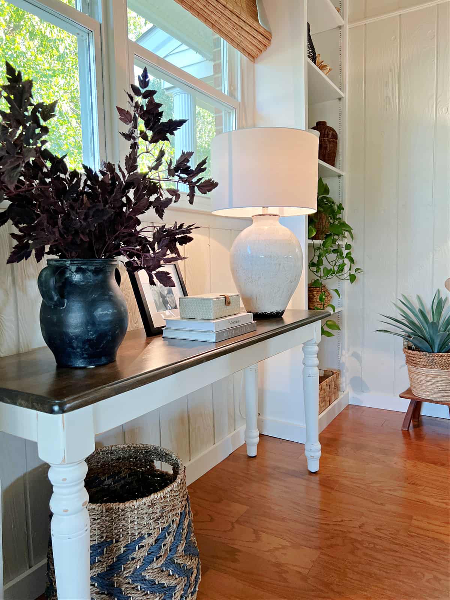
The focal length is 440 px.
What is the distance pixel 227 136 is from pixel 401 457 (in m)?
1.57

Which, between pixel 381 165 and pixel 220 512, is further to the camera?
pixel 381 165

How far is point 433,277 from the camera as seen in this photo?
254 centimetres

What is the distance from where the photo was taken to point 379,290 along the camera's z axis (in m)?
2.71

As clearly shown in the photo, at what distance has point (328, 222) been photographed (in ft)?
8.23

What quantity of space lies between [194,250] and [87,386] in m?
1.08

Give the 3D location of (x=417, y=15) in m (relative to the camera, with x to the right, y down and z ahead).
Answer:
(1.08, -1.59, 2.47)

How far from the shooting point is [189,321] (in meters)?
1.23

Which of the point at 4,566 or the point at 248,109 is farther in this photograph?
the point at 248,109

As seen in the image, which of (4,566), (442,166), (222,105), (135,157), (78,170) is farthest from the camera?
(442,166)

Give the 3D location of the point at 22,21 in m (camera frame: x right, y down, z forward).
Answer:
(-0.53, -0.74, 1.16)

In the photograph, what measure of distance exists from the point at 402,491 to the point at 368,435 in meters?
0.56

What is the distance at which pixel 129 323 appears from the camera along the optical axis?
1.49m

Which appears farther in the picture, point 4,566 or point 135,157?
point 4,566

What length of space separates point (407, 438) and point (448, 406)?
0.36 metres

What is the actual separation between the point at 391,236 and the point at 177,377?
2.06 m

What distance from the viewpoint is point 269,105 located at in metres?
2.18

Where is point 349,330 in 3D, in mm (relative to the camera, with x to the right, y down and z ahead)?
(796, 195, 2816)

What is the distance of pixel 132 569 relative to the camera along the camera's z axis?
3.25 feet

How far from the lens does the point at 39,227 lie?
2.68ft

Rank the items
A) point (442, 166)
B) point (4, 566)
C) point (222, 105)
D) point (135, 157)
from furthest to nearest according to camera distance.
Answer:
point (442, 166)
point (222, 105)
point (4, 566)
point (135, 157)

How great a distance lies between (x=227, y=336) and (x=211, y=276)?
738 millimetres

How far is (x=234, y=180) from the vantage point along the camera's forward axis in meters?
1.55
